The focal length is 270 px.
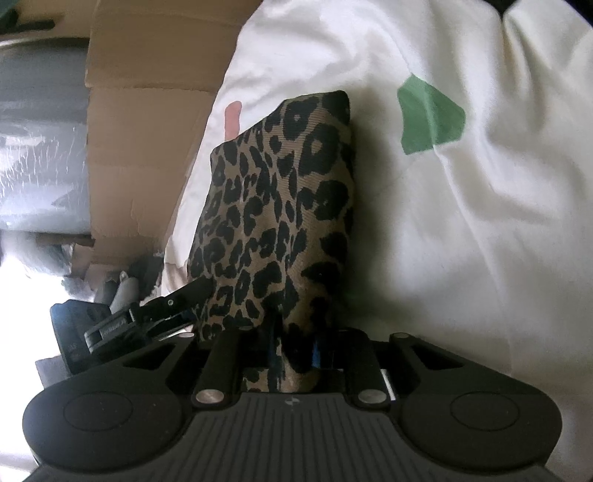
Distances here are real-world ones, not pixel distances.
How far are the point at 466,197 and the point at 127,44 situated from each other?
0.386 metres

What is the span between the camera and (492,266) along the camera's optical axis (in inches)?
2.92

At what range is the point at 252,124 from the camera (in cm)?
22.9

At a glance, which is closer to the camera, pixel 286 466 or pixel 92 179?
pixel 286 466

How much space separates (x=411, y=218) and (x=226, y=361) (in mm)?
90

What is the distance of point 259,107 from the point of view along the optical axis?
0.215 metres

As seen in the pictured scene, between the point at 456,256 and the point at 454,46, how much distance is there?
86 mm

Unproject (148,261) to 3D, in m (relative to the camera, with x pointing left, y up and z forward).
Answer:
(0.433, -0.050, 0.746)

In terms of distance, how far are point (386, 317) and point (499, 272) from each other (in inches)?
2.27

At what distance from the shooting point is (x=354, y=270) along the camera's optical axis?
5.26 inches

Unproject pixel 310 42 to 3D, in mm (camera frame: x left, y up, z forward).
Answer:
(-14, 141, 152)

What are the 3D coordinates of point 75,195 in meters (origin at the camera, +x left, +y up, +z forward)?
(0.537, 0.123, 0.514)

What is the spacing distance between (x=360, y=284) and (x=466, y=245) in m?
0.057

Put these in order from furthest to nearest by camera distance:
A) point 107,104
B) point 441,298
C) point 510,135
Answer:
point 107,104 > point 441,298 > point 510,135

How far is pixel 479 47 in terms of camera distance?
6.5cm

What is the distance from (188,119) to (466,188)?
0.427 metres

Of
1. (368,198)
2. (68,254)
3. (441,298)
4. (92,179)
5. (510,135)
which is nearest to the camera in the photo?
(510,135)

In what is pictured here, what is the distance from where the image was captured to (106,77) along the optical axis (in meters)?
0.257

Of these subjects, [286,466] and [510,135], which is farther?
[510,135]

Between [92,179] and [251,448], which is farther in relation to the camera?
[92,179]

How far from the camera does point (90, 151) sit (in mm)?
376

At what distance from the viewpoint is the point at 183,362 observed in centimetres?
6.9

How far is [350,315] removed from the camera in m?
0.135
